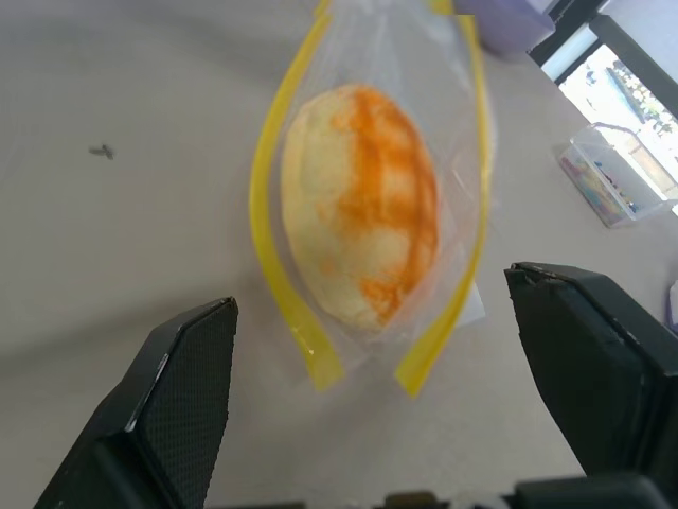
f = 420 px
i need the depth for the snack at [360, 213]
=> 14 cm.
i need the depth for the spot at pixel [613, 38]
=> 72 cm.
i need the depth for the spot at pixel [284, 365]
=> 15 cm.
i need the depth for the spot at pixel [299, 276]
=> 17 cm.
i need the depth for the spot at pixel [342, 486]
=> 14 cm.
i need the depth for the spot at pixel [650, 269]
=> 37 cm.
